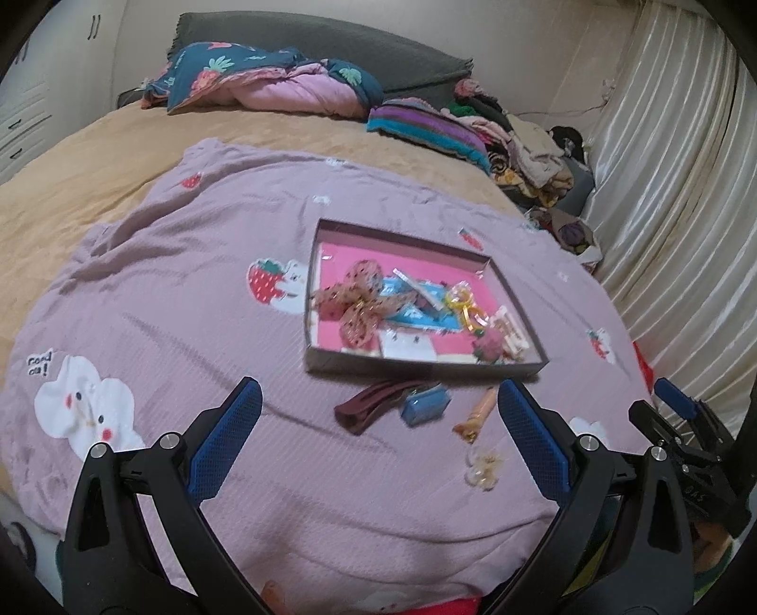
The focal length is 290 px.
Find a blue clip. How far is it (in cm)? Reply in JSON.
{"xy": [424, 406], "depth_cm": 24.9}
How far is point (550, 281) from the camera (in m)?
0.575
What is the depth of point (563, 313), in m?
0.493
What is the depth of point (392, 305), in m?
0.321
